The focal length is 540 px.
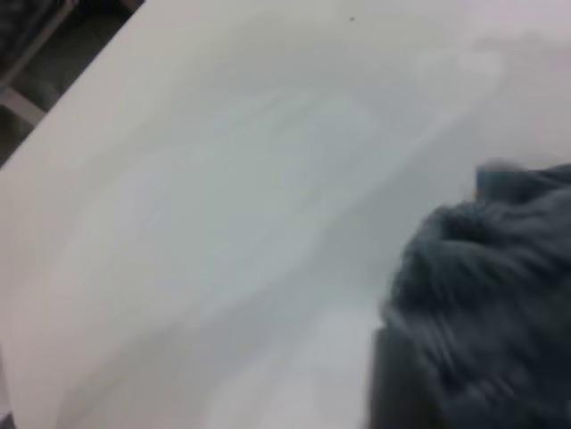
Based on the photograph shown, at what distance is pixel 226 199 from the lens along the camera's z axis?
1.277 feet

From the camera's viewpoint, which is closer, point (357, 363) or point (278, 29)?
point (357, 363)

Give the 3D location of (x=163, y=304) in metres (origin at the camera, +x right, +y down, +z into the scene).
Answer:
(-0.081, 0.059, 0.376)

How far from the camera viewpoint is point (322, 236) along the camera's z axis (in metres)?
0.320

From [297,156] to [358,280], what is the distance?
0.109 m

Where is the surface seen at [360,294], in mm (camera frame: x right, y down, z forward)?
(42, 40, 285)

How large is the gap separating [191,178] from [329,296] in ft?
0.587

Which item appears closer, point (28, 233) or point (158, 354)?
point (158, 354)

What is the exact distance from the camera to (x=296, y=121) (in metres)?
0.382

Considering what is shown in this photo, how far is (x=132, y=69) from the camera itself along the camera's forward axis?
22.99 inches

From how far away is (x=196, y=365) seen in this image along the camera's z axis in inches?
13.02

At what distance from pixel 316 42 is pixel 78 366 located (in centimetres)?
29.8

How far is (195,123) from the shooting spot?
45.9cm

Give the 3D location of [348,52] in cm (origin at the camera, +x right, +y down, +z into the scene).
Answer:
(4.8, -11.8, 38.6)

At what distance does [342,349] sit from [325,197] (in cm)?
9.7

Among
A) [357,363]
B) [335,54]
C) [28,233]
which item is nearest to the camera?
[357,363]

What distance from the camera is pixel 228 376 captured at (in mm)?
313

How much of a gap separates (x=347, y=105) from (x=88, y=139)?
318 millimetres

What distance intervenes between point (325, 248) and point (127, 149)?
27.1 centimetres

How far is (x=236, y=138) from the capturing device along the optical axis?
16.32 inches

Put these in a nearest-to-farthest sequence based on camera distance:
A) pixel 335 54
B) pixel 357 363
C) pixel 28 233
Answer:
pixel 357 363 < pixel 335 54 < pixel 28 233

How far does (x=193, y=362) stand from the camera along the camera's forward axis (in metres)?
0.334
